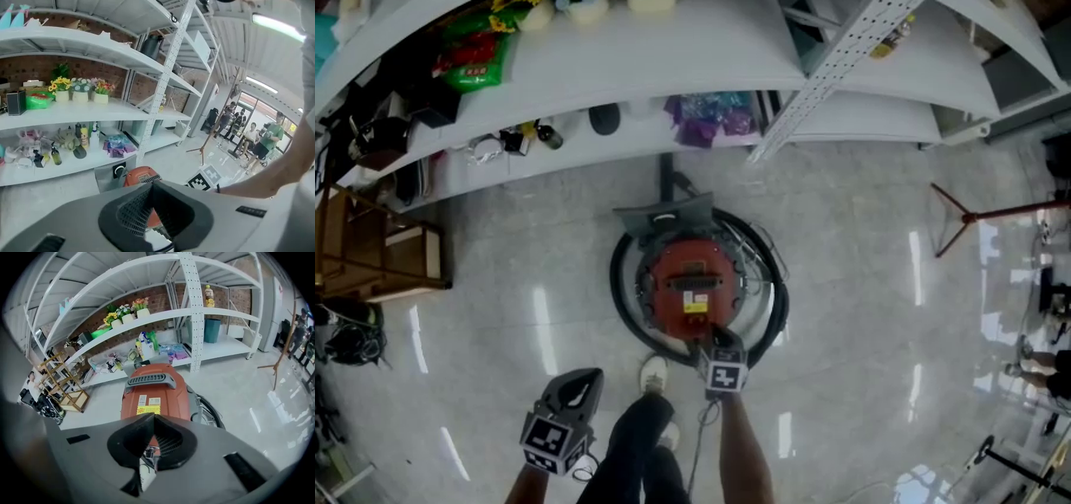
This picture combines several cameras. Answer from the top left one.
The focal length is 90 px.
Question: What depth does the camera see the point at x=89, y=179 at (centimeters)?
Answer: Around 65.7 cm

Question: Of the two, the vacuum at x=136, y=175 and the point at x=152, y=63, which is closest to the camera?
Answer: The vacuum at x=136, y=175

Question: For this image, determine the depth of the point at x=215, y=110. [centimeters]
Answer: Around 450.6 cm

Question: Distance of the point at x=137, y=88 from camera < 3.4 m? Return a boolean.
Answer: True

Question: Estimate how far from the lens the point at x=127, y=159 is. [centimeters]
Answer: Around 53.5 cm

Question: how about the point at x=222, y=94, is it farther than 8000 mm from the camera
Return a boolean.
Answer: False

